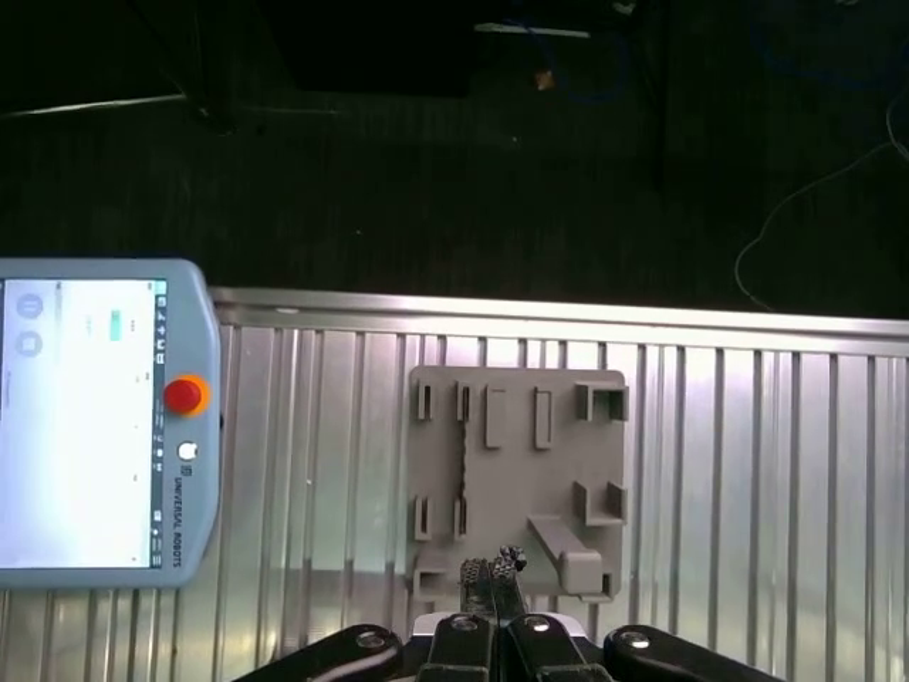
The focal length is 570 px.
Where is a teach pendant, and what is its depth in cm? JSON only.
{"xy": [93, 412], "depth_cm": 50.3}
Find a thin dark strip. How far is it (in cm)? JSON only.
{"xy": [463, 462], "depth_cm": 53.5}
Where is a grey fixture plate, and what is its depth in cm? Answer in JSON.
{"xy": [516, 478], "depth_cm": 54.0}
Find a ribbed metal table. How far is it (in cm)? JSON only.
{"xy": [766, 469], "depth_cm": 55.7}
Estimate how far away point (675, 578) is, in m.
0.55
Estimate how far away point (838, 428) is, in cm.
56.2
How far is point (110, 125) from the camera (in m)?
1.39
